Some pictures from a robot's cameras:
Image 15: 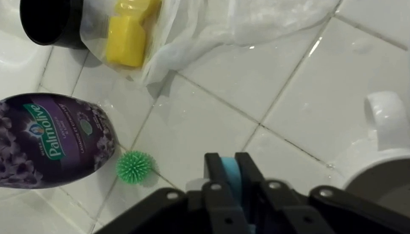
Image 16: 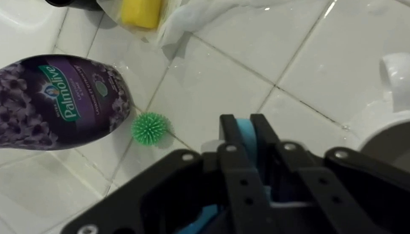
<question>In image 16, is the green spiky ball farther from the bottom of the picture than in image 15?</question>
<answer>yes</answer>
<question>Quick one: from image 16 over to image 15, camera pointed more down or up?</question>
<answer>up</answer>
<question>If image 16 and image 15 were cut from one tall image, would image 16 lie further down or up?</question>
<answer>down</answer>
